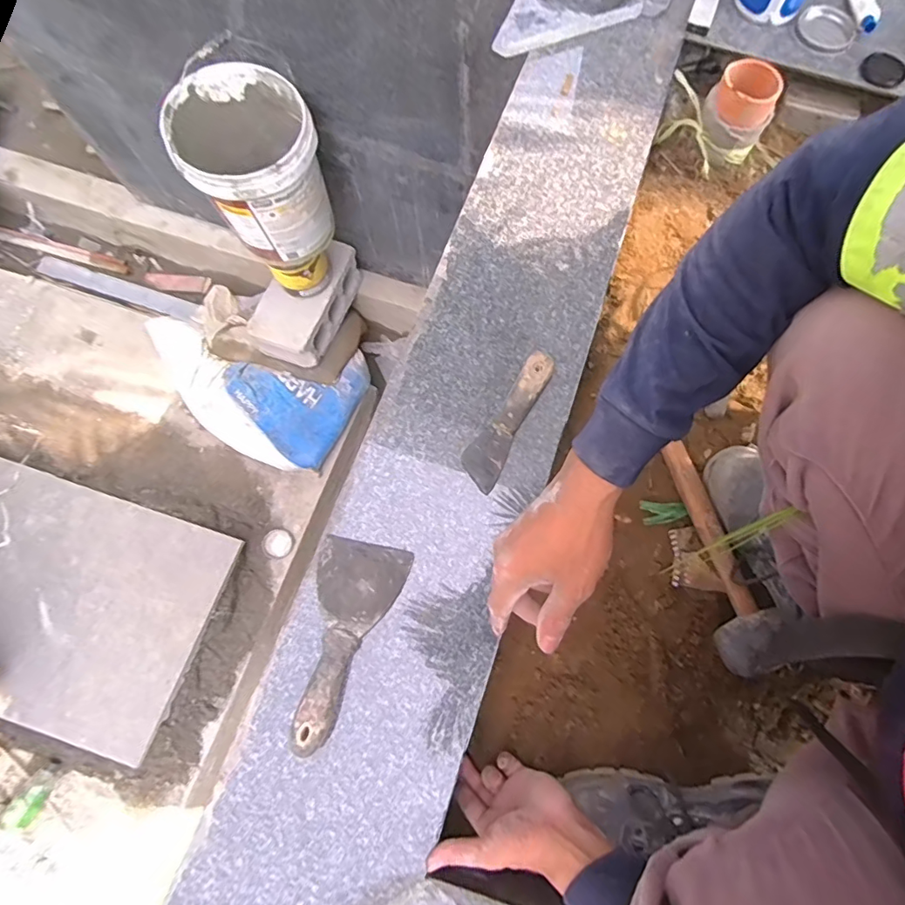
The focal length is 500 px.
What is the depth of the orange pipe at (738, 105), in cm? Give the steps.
Edge pixels: (771, 64), (710, 158)
Actual span parallel to the image plane ≈ 16.5 cm
Span in the image = sqrt((771 - 710)^2 + (158 - 64)^2) = 112 px
Distance = focal length * actual span / span in the image = 500 * 16.5 / 112 = 73.7 cm
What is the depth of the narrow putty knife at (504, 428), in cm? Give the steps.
Edge pixels: (542, 352), (473, 484)
Actual span parallel to the image plane ≈ 16.8 cm
Span in the image = sqrt((542 - 473)^2 + (484 - 352)^2) = 149 px
Distance = focal length * actual span / span in the image = 500 * 16.8 / 149 = 56.4 cm
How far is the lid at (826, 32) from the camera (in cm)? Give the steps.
Edge pixels: (794, 30), (858, 30)
Actual span parallel to the image plane ≈ 9.8 cm
Span in the image = 858 - 794 = 64 px
Distance = focal length * actual span / span in the image = 500 * 9.8 / 64 = 76.6 cm
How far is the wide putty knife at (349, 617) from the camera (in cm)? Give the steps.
Edge pixels: (372, 543), (301, 758)
Actual span parallel to the image plane ≈ 22.2 cm
Span in the image = sqrt((372 - 301)^2 + (758 - 543)^2) = 226 px
Distance = focal length * actual span / span in the image = 500 * 22.2 / 226 = 49.1 cm
